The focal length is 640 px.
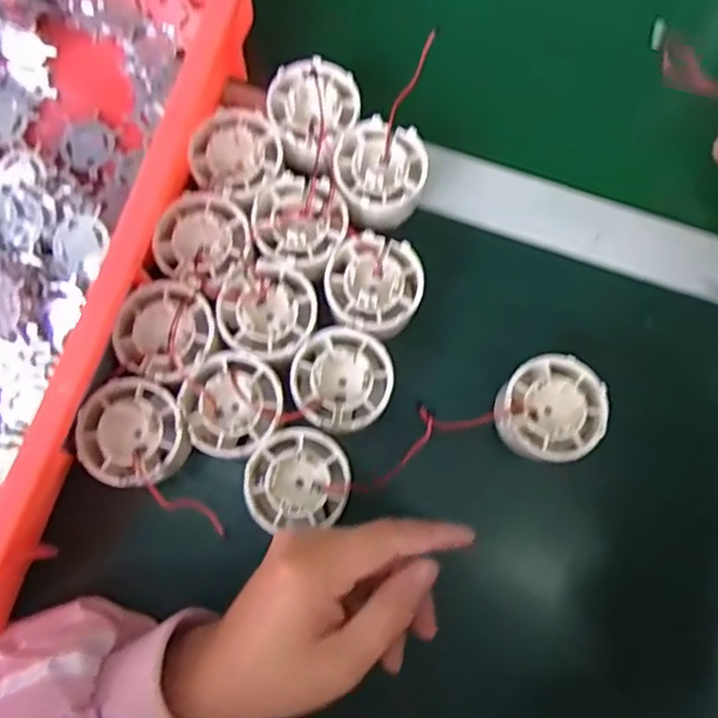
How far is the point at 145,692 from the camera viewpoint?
27.8cm

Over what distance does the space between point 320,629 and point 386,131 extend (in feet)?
0.86

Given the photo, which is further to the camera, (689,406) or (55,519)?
(689,406)

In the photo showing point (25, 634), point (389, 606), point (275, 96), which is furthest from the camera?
point (275, 96)

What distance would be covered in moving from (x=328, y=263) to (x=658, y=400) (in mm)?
223

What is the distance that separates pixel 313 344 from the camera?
1.094 ft

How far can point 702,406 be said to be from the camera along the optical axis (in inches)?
15.03

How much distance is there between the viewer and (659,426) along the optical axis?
39.4 cm

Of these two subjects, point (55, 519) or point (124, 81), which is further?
point (124, 81)

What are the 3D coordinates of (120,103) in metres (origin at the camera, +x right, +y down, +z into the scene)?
(-0.147, -0.157, 0.390)

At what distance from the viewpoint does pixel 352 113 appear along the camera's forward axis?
35.9 cm

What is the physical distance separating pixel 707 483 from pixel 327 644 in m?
0.26

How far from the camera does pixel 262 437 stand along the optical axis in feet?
1.05

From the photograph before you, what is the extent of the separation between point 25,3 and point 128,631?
14.59 inches

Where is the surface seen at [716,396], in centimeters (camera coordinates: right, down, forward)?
(21.2, 2.2, 37.8)

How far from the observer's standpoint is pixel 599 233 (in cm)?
39.4

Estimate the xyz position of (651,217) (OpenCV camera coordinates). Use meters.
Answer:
(0.184, -0.089, 0.399)

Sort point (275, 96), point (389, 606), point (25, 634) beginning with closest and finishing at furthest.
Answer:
point (389, 606) → point (25, 634) → point (275, 96)

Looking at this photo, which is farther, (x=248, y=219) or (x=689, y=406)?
(x=689, y=406)

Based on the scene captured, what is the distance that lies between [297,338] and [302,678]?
159mm

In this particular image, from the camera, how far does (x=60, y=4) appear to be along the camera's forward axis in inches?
15.57

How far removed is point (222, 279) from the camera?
0.34 metres

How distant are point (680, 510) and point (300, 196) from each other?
29.6 cm
